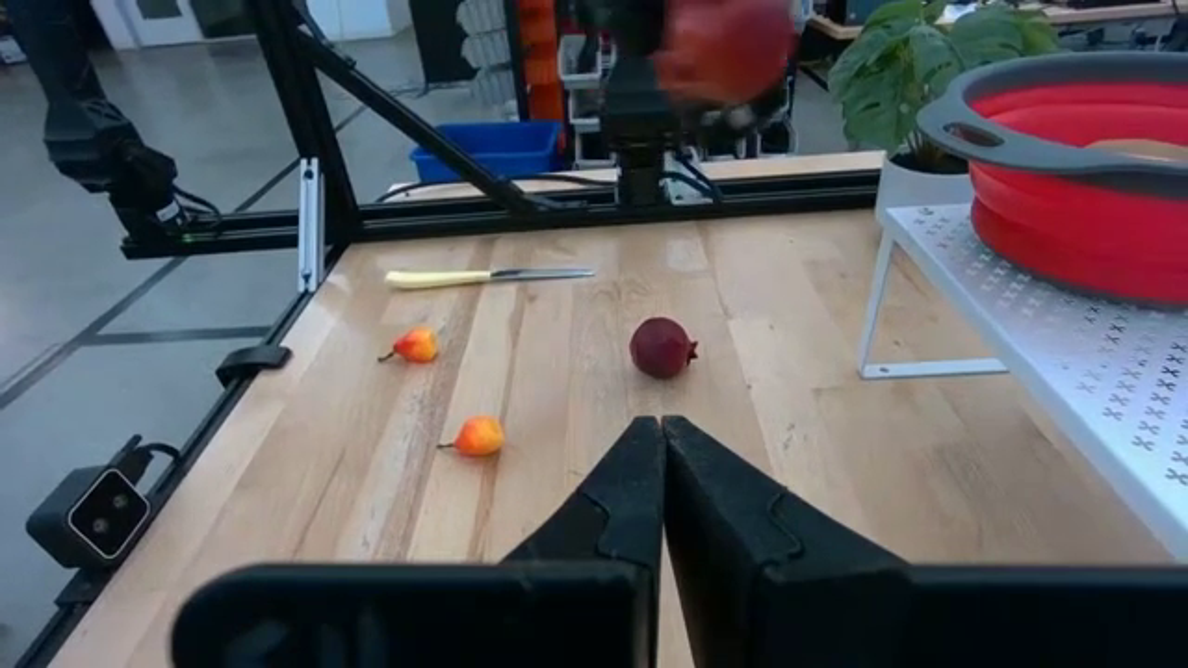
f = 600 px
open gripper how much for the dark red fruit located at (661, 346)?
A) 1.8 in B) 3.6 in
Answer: A)
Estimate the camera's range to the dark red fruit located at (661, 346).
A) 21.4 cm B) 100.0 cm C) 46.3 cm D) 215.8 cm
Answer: C)
